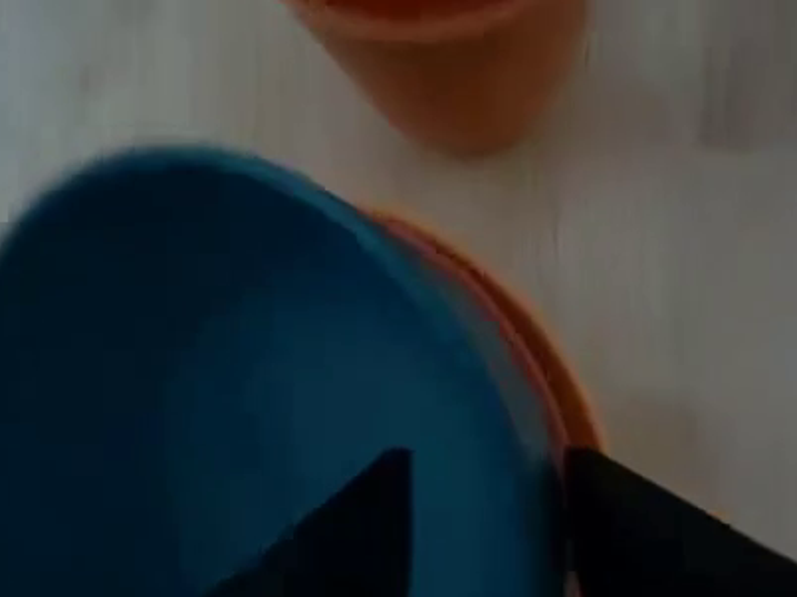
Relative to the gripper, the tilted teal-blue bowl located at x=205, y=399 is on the left.
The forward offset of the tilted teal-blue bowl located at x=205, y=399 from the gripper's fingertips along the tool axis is 5.2 cm.
